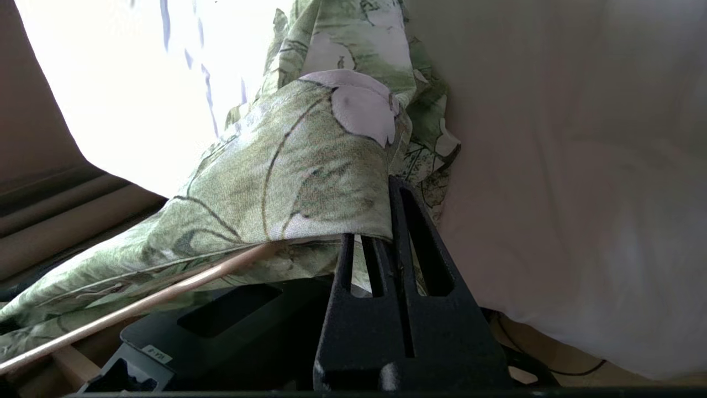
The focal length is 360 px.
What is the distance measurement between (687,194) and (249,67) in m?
0.46

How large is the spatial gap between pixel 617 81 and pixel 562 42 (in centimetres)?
5.1

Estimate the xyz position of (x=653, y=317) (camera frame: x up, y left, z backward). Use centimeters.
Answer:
(-11.7, -29.9, -34.7)

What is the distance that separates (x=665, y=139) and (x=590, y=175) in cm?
5.8

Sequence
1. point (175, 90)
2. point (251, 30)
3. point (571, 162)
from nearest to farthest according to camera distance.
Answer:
point (571, 162) → point (251, 30) → point (175, 90)

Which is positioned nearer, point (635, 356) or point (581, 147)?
point (581, 147)

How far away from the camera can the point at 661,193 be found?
0.29 m

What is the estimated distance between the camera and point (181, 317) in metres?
0.47

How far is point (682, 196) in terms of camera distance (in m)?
0.28

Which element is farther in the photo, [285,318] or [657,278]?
[285,318]

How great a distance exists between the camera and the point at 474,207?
38.8 cm

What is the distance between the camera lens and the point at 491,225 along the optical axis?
388 millimetres

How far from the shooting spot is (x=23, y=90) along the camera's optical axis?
4.421ft

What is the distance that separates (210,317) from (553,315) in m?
0.44

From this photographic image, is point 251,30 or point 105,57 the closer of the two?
point 251,30

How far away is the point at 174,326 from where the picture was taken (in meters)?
0.45

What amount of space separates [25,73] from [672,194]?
1904 mm

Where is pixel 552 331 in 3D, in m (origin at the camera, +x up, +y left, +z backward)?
(-0.163, -0.244, -0.430)

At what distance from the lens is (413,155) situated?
33.7 cm

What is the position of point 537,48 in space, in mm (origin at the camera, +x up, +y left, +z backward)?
(117, -142, -272)

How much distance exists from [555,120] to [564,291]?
197mm

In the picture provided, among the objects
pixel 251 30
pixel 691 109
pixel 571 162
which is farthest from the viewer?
pixel 251 30

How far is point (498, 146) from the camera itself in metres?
0.34
